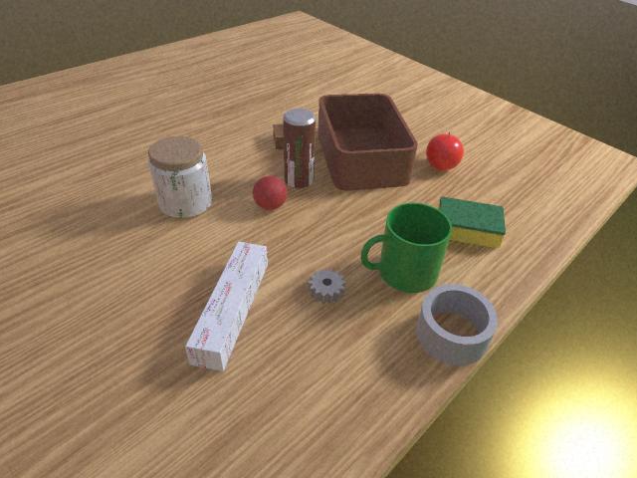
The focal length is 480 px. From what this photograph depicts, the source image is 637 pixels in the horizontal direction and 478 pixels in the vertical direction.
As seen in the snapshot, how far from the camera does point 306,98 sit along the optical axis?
1122mm

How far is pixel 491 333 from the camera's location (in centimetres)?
59.1

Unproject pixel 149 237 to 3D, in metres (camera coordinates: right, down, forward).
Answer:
(-0.258, -0.002, 0.769)

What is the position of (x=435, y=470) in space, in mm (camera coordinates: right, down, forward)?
(278, 548, 1126)

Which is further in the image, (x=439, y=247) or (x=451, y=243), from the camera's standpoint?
(x=451, y=243)

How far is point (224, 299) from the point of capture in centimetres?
63.3

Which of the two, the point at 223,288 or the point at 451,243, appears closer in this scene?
the point at 223,288

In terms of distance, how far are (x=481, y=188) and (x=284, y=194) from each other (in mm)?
375

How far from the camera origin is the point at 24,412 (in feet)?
1.84

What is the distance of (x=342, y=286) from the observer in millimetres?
681

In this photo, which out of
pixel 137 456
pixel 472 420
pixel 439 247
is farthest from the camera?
pixel 472 420

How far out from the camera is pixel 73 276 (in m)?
0.71

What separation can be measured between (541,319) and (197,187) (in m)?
1.17

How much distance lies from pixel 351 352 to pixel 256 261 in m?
0.18

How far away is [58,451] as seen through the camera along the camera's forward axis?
53.0cm

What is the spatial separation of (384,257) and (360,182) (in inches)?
8.43

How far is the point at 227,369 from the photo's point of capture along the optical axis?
0.60 metres
